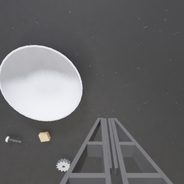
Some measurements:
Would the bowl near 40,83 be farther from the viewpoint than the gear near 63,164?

nope

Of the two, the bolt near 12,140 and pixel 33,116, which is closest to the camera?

pixel 33,116

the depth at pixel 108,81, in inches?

13.9 inches

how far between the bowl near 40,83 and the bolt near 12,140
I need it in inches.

7.2 inches

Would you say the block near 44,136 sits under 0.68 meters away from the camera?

yep

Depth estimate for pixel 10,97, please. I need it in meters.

0.342 meters

